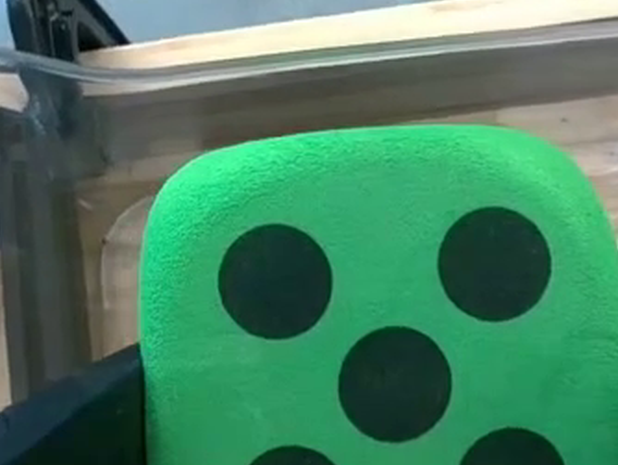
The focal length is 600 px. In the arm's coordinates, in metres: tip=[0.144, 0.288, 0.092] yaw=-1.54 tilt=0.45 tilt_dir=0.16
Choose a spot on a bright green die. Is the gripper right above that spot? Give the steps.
Bright green die: pixel (385, 352)
Where the gripper would land: (386, 358)
Gap right in the picture ≈ -0.001 m
Gap up in the picture ≈ 0.002 m
Picture right, in the arm's axes = (cos(yaw), sin(yaw)) = (cos(-1.54), sin(-1.54)) = (0.031, -1.000)
Picture up, in the arm's axes = (-sin(yaw), cos(yaw)) = (1.000, 0.031)
Move = gap right × picture right + gap up × picture up = -0.001 × (0.031, -1.000) + 0.002 × (1.000, 0.031) = (0.002, 0.001) m
New position = tip + move = (0.144, 0.288) + (0.002, 0.001) = (0.146, 0.289) m
Distance to move = √(0.002² + 0.001²) = 0.002 m
Lined up (within 0.02 m)? 0.002 < 0.02, so yes
